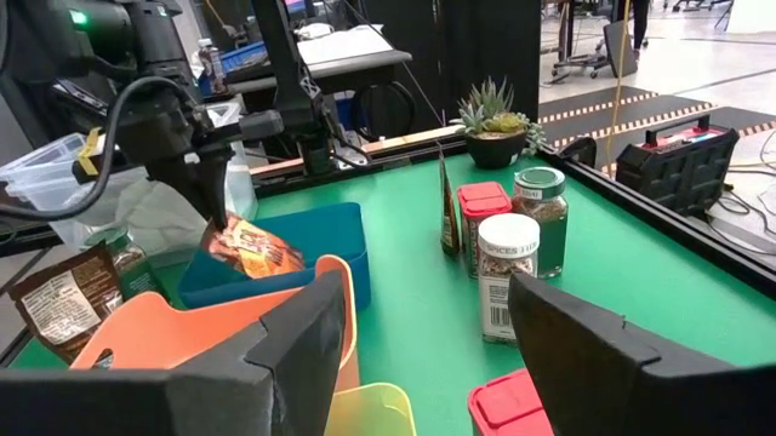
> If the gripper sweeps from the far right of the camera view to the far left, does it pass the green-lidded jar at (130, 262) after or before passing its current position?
after
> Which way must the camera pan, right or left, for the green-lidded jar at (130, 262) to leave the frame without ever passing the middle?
right
